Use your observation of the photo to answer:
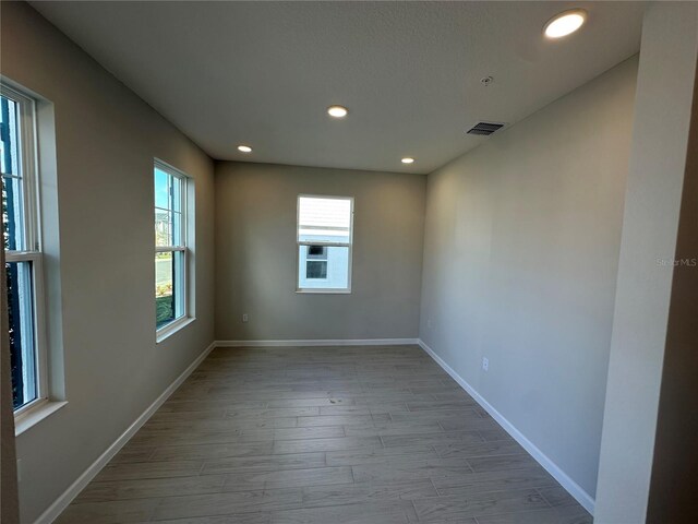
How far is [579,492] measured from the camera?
176 cm

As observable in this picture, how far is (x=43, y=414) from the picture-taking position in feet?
4.78

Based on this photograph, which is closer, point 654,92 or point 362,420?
point 654,92

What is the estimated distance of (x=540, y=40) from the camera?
1.43 metres

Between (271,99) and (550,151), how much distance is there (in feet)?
6.58

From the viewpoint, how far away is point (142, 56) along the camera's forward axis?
1.66 metres

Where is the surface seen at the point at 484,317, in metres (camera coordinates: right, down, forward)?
(1.28, 0.52, 2.78)

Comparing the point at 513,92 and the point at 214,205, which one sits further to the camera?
the point at 214,205

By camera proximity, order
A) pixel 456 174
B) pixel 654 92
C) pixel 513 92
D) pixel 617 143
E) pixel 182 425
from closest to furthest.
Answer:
pixel 654 92 → pixel 617 143 → pixel 513 92 → pixel 182 425 → pixel 456 174

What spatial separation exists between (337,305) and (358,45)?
3241mm

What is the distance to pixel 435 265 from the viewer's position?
393cm

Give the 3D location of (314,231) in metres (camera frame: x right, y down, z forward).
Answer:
(-0.49, -0.43, 4.17)

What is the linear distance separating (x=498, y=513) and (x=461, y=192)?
275cm

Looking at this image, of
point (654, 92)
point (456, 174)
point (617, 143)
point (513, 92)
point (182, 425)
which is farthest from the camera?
point (456, 174)

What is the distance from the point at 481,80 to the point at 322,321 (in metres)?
3.35

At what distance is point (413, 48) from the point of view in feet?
4.99

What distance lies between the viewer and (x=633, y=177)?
1.18 m

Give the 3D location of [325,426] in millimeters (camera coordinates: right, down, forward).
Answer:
(-189, 1326, 2373)

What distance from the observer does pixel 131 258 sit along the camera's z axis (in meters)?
2.15

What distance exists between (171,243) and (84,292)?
1.41 m

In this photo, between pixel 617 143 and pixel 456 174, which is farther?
pixel 456 174

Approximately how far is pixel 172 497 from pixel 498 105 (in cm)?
325

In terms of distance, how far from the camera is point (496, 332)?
8.49ft
